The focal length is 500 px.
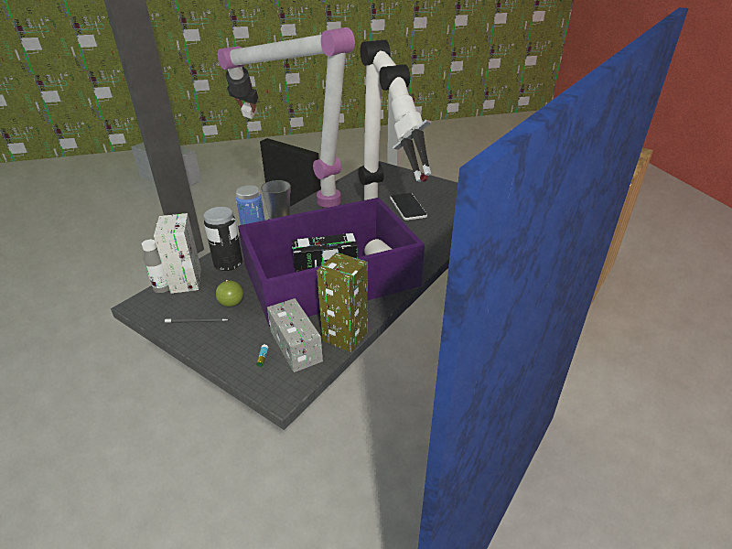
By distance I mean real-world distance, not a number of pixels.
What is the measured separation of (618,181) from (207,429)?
1657mm

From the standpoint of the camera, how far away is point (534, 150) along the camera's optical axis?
50.9 cm

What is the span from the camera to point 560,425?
1.936m

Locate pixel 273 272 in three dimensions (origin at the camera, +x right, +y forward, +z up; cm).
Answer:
(-23.6, 126.1, 0.6)

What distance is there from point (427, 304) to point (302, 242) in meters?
1.440

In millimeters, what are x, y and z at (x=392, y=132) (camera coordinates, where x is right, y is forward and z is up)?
(132, 2426, 697)

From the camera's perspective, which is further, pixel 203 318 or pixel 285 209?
pixel 285 209

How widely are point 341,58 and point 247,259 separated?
56.1 cm

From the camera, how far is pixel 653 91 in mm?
1117

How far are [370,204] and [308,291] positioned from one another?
35.6 centimetres

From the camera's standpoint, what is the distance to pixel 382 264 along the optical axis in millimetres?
1127

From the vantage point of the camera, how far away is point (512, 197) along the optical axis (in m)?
0.501

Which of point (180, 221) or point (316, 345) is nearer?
point (316, 345)

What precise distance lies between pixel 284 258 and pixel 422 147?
462 mm

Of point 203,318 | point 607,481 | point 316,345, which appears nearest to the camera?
point 316,345

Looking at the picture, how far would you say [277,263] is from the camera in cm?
129.1

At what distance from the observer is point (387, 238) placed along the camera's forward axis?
1316mm

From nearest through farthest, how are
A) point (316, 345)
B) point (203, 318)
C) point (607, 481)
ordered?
point (316, 345), point (203, 318), point (607, 481)

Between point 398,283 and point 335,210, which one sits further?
point 335,210

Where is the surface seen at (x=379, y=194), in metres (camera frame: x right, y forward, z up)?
(0.043, 1.617, 0.261)

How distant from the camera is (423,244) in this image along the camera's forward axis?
114.3 cm

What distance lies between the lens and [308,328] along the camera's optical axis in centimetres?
98.4

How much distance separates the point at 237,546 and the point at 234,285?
0.954 meters
